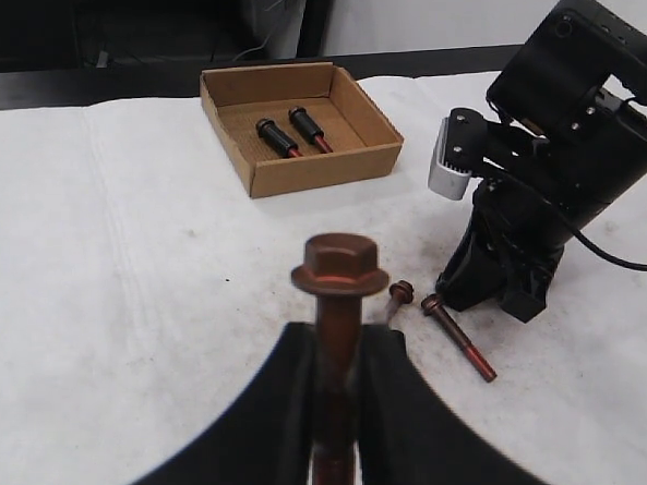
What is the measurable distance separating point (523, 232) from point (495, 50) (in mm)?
516

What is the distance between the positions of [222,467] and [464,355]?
1.191ft

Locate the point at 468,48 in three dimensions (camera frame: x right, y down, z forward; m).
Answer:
(0.209, -0.281, 0.767)

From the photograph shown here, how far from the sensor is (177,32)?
1960mm

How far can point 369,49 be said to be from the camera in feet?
4.578

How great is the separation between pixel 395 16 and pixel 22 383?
1171 millimetres

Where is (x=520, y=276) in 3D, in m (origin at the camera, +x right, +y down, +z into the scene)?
(0.127, 0.022, 0.349)

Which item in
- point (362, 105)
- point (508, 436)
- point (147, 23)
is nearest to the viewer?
point (508, 436)

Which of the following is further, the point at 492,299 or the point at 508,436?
the point at 492,299

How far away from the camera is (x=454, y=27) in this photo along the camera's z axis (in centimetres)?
108.7

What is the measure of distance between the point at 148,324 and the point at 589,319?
1.155ft

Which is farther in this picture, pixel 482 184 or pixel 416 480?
pixel 482 184

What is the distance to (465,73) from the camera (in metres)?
0.712

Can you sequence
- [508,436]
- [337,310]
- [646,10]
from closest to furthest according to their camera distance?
[337,310] < [508,436] < [646,10]

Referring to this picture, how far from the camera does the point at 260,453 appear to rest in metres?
0.071

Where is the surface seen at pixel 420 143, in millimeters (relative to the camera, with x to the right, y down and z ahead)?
(108, -110, 593)

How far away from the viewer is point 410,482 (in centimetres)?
6.4

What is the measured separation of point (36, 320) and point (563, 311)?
0.401m

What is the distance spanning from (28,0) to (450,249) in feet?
4.313

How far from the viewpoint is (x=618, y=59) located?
11.38 inches

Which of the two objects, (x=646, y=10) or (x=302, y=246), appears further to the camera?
(x=646, y=10)

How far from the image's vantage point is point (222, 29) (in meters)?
2.034

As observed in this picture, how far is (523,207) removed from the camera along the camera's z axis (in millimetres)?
349
